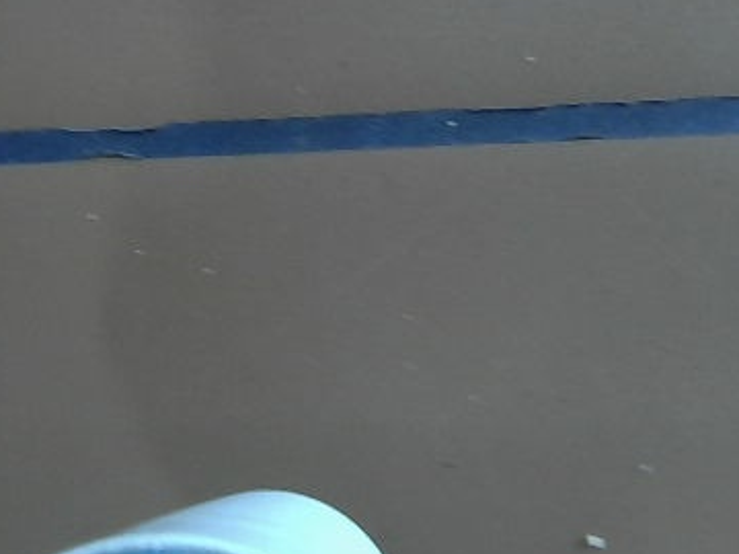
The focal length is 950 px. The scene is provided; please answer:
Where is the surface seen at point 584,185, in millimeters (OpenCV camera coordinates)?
(57, -25, 255)

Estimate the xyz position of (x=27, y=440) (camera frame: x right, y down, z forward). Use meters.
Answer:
(-0.097, 0.046, 0.269)

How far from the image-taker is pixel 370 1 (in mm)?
259

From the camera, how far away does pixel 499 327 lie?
0.845ft

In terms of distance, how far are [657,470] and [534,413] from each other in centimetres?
3.4

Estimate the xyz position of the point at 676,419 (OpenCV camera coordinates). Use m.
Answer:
(0.080, 0.037, 0.253)

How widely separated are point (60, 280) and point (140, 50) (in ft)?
0.228

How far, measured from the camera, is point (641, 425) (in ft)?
0.834

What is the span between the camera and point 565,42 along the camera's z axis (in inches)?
10.02

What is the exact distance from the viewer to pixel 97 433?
0.268 metres

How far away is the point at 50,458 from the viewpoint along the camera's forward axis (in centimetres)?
26.9

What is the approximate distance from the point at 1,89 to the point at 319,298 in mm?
111

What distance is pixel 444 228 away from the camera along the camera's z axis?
0.259 m

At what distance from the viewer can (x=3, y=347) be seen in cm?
27.0

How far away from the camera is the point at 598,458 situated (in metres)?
0.255

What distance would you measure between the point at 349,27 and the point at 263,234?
6.2cm

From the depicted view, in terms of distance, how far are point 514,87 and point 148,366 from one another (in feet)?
0.417
